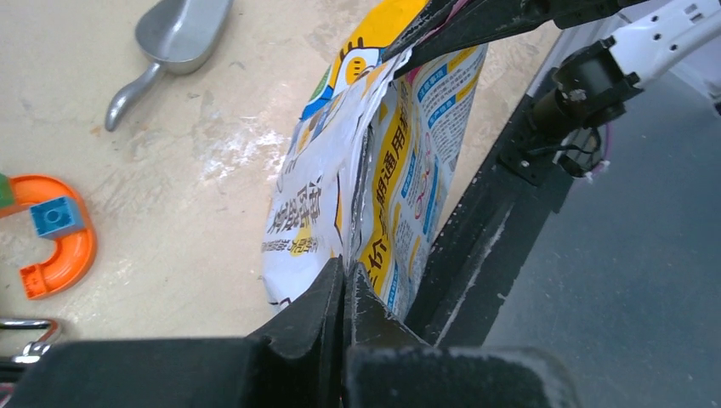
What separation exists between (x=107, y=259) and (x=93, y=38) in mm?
271

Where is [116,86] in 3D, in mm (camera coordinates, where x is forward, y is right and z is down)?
(427, -295, -143)

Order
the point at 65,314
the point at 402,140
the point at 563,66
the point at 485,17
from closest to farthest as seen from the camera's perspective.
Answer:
1. the point at 485,17
2. the point at 402,140
3. the point at 65,314
4. the point at 563,66

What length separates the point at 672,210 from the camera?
0.55 meters

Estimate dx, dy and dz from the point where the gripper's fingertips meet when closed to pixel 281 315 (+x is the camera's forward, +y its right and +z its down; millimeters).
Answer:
(-59, -13, 2)

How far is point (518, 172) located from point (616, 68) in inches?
6.38

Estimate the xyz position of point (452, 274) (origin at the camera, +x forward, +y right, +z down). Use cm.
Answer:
(44.9, 10.6, 8.3)

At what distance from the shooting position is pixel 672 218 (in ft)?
1.78

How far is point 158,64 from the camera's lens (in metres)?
0.41

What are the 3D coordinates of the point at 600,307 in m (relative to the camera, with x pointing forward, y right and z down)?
(0.477, 0.309, 0.132)

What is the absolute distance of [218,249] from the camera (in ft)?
1.32

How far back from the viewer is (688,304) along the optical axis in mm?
506

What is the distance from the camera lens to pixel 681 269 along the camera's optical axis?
1.706ft

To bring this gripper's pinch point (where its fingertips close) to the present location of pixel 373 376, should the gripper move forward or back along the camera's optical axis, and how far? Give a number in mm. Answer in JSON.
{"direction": "back", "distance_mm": 117}

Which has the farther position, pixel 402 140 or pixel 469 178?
pixel 469 178

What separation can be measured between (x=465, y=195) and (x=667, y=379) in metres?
0.35

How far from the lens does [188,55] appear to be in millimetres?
434

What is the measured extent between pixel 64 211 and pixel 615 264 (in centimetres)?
66.1

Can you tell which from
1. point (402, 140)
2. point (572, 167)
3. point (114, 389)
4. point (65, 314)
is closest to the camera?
point (114, 389)

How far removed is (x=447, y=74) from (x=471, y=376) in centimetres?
24.6

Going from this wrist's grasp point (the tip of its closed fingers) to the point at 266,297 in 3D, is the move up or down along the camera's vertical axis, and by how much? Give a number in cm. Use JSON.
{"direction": "down", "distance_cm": 7.6}

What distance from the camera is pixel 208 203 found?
41.4 centimetres

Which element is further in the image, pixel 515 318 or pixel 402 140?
pixel 515 318

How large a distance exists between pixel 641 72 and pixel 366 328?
0.44 metres

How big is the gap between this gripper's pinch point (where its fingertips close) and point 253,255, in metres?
0.29

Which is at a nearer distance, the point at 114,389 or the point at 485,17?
the point at 114,389

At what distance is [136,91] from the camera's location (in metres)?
0.39
